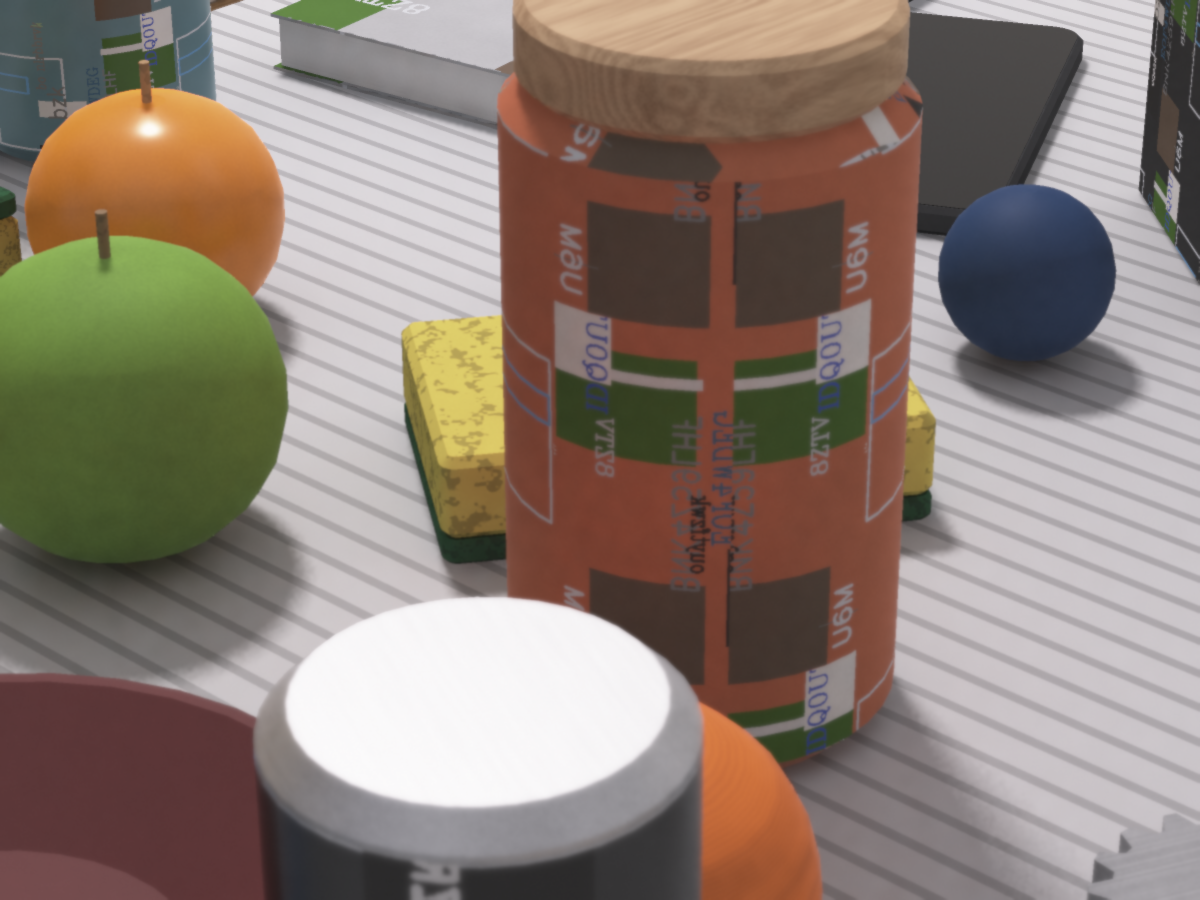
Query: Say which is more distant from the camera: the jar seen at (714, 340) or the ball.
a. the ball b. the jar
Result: a
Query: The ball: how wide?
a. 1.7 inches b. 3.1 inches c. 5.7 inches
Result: a
